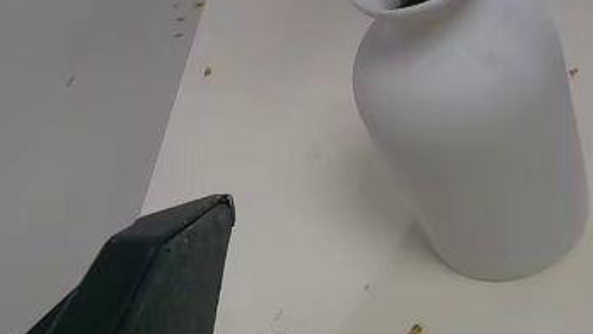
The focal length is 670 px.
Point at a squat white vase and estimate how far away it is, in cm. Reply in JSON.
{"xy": [462, 87], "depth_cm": 21.5}
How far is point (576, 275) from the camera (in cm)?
27.9
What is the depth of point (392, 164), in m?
0.248
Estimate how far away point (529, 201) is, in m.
0.259
